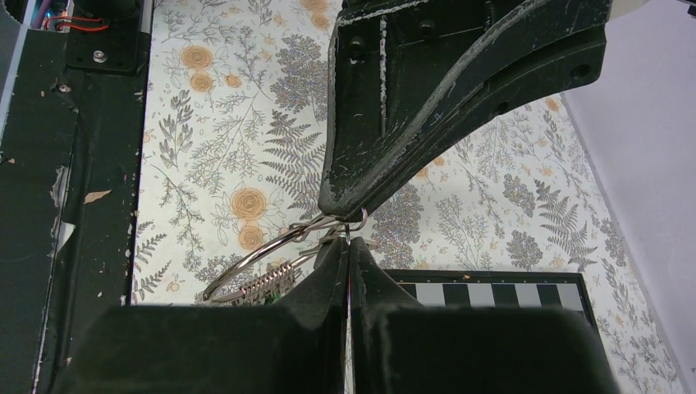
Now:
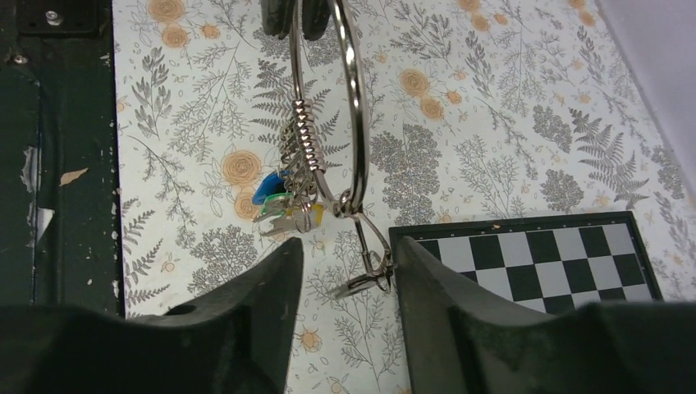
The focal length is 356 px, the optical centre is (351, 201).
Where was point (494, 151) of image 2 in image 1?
[468, 210]
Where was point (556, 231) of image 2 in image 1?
[517, 285]
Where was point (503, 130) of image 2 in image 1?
[477, 193]
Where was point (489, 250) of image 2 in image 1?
[459, 297]
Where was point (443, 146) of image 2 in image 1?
[425, 201]
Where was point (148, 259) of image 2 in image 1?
[155, 278]
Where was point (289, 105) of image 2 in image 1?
[295, 152]
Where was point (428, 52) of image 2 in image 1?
hidden
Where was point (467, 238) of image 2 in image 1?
[441, 284]
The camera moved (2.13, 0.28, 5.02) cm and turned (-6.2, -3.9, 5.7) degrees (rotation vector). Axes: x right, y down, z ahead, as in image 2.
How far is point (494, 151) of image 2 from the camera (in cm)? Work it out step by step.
In image 1: (468, 210)
Lens distortion: small
With the camera's turn undone = (468, 210) rotated by (6.2, 3.9, -5.7) degrees = (495, 158)
Shift in y = 158 - 151 = 7 px, too small to triangulate
Estimated depth: about 44.1 cm
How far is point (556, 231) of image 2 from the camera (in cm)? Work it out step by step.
In image 1: (517, 285)
Lens distortion: small
With the camera's turn undone = (517, 285) rotated by (6.2, 3.9, -5.7) degrees = (550, 229)
Shift in x = 550 - 556 = -6 px, too small to triangulate
Estimated depth: about 40.0 cm
